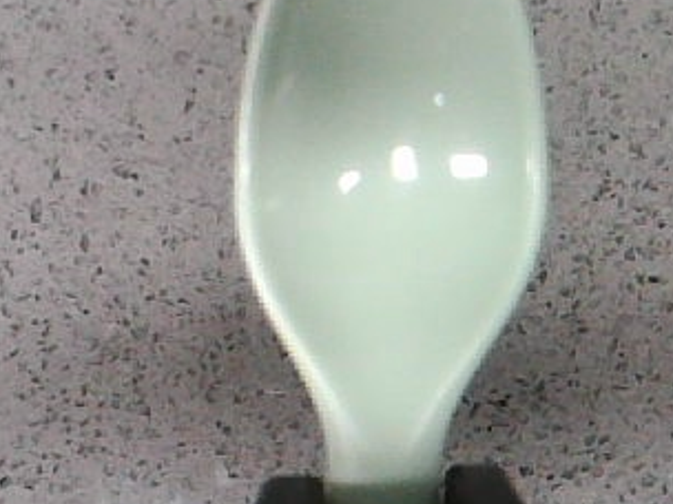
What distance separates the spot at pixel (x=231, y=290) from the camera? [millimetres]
About 264 millimetres from the camera.
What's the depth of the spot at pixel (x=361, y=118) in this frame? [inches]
Close to 5.6 inches.
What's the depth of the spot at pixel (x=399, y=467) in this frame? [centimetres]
Close to 11.5 centimetres.
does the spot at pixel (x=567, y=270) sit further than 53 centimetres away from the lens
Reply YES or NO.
NO.
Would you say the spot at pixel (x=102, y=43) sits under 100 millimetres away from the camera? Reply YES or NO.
NO.
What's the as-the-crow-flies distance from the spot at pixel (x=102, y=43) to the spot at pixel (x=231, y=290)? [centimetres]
It's about 6.9 centimetres.
